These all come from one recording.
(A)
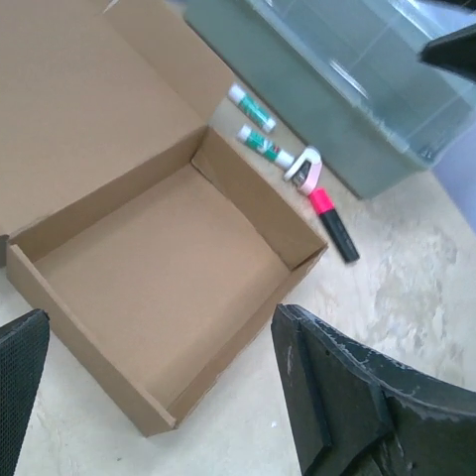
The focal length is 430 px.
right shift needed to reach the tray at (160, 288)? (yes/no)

no

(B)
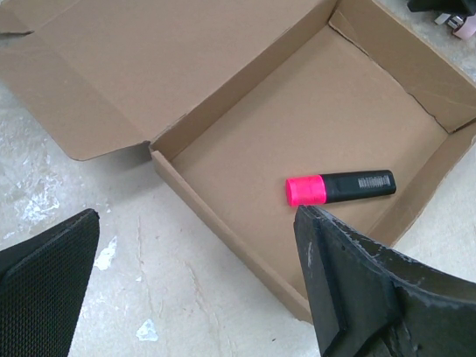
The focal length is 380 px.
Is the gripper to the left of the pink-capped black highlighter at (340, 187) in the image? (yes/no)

yes

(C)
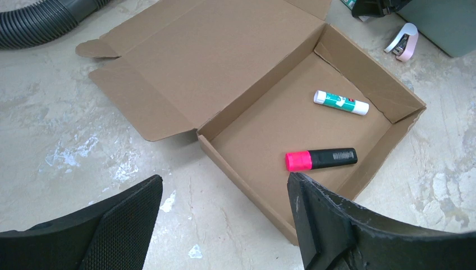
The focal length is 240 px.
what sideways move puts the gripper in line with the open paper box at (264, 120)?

From here, 1.7 inches right.

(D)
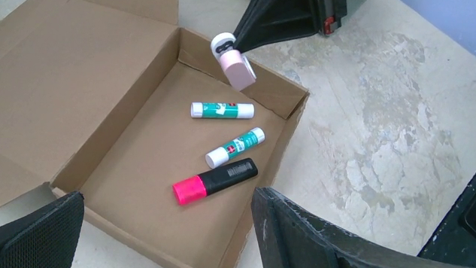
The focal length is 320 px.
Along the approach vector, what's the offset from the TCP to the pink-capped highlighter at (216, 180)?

Approximately 5.3 inches.

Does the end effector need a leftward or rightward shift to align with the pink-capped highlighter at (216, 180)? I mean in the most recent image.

Easy: right.

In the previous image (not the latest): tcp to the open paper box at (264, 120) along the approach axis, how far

About 7.1 inches, forward only.

